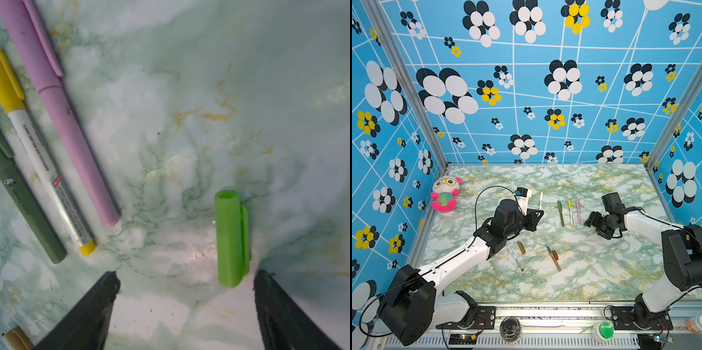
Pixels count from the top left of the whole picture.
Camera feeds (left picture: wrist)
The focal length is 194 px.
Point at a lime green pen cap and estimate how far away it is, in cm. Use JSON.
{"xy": [230, 240], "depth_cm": 8.5}
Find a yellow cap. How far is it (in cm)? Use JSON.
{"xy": [1, 79], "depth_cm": 11.9}
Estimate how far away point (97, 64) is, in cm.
9.9
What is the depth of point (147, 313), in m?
0.14
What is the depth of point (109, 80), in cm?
9.9
